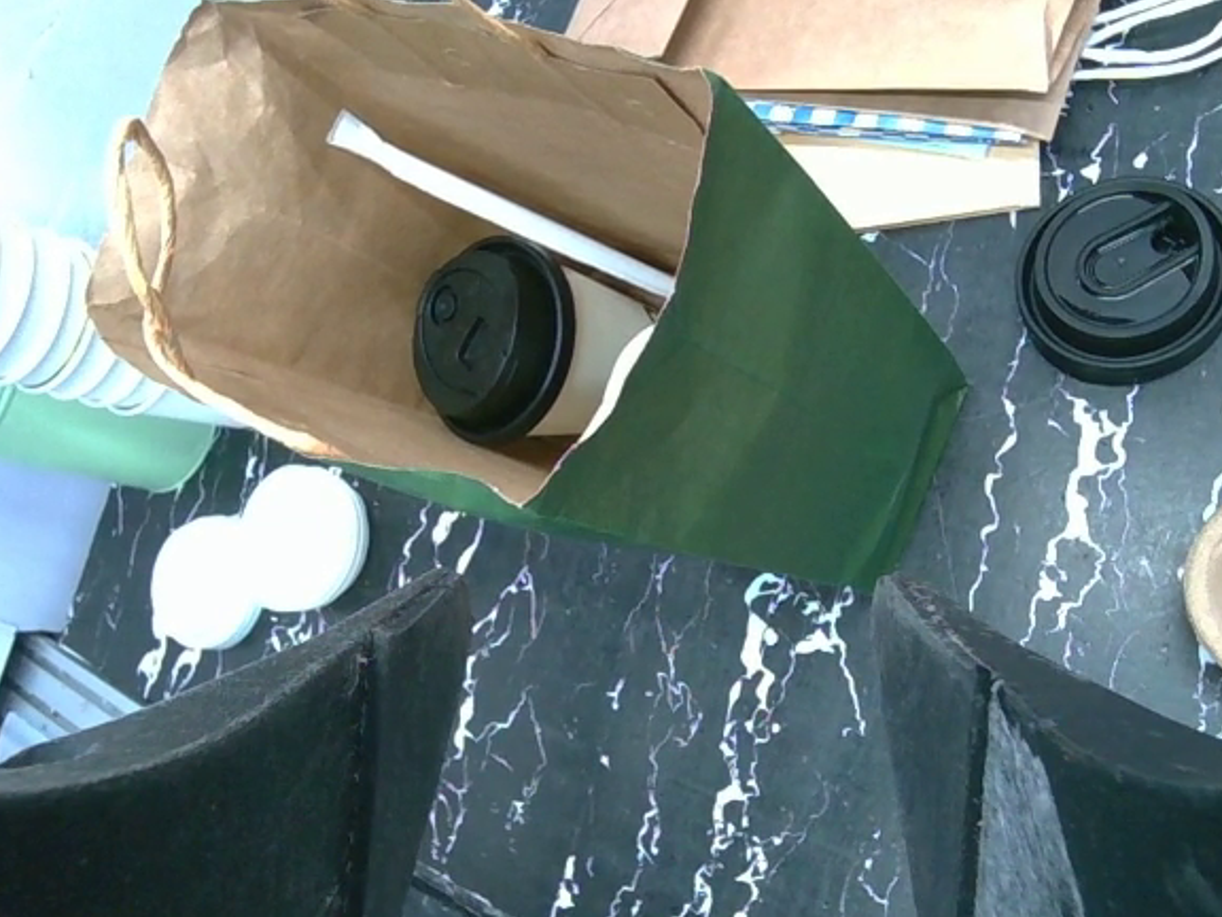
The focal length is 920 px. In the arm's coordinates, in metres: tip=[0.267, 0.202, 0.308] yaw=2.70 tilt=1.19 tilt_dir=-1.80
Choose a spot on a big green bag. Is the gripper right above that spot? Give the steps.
Big green bag: at (758, 459)
Spot straight below the gripper: (1006, 672)
Error right in the picture ≈ -0.037 m
Error up in the picture ≈ 0.058 m
Picture right, in the arm's axes = (cos(yaw), sin(yaw)) = (cos(2.70), sin(2.70)) = (-0.904, 0.427)
Picture up, in the arm's axes = (-sin(yaw), cos(yaw)) = (-0.427, -0.904)
Move = error right * picture right + error up * picture up = -0.037 * (-0.904, 0.427) + 0.058 * (-0.427, -0.904) = (0.009, -0.068) m
New position = tip + move = (0.267, 0.202) + (0.009, -0.068) = (0.276, 0.134) m
Distance to move = sqrt(0.009^2 + (-0.068)^2) = 0.069 m
Lined up (within 0.02 m)? 0.069 >= 0.02, so no
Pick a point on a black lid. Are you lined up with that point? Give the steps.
Black lid: at (1131, 257)
Spot straight below the gripper: (1006, 672)
Error right in the picture ≈ 0.073 m
Error up in the picture ≈ 0.166 m
Picture right, in the arm's axes = (cos(yaw), sin(yaw)) = (cos(2.70), sin(2.70)) = (-0.904, 0.427)
Picture up, in the arm's axes = (-sin(yaw), cos(yaw)) = (-0.427, -0.904)
Move = error right * picture right + error up * picture up = 0.073 * (-0.904, 0.427) + 0.166 * (-0.427, -0.904) = (-0.137, -0.119) m
New position = tip + move = (0.267, 0.202) + (-0.137, -0.119) = (0.130, 0.083) m
Distance to move = sqrt((-0.137)^2 + (-0.119)^2) = 0.181 m
Lined up (within 0.02 m)? 0.181 >= 0.02, so no
